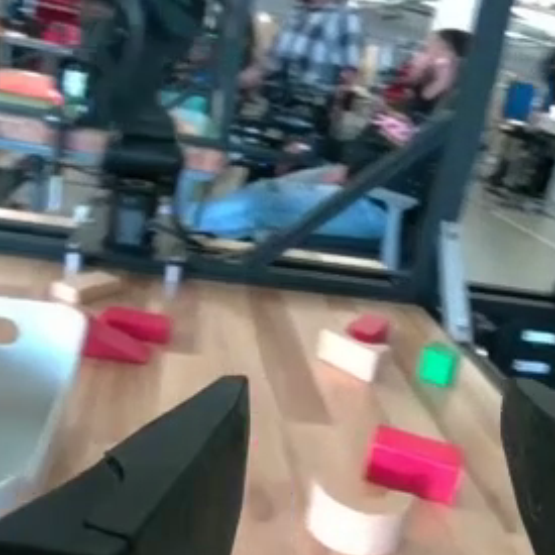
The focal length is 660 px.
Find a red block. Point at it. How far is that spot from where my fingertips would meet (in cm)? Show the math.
Where the fingertips would meet: at (388, 410), depth ≈ 11.0 cm
Red block: at (412, 461), depth ≈ 43.8 cm
Forward = object depth - fingertip depth = 43.8 - 11.0 = 32.8 cm
Right of the fingertips ≈ 4.7 cm
Down from the fingertips ≈ 9.1 cm
Straight-line distance = √(forward² + right² + down²) = √(32.8² + 4.7² + 9.1²) = 34.4 cm
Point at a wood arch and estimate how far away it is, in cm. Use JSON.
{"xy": [354, 519], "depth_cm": 36.7}
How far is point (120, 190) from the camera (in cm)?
73.2
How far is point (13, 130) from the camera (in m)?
1.80
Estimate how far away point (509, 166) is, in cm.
407.1
